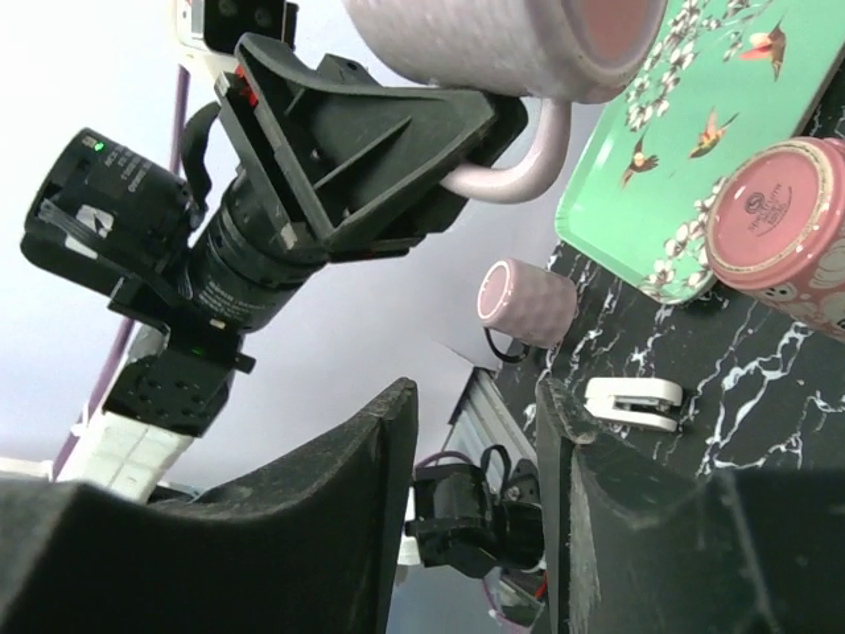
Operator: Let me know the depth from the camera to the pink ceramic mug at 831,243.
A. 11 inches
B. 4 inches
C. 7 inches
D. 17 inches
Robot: A. 11 inches
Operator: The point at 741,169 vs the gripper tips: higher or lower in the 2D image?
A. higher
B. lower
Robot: A. higher
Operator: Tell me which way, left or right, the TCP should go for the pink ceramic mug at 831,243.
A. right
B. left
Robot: A. right
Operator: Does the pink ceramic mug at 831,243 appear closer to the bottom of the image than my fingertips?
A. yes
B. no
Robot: B. no
